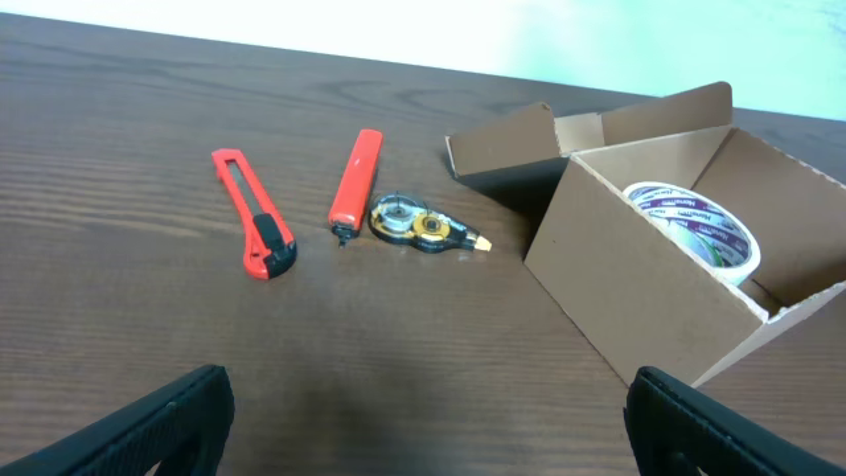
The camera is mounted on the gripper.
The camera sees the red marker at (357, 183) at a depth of 32 centimetres.
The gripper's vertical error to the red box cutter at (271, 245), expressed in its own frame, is 6 centimetres down.
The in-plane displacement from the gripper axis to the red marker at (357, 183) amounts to 5 centimetres left and 3 centimetres down.
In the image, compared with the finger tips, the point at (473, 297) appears higher.
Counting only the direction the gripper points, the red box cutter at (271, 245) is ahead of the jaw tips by 19 centimetres.
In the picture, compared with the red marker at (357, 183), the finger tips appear lower.
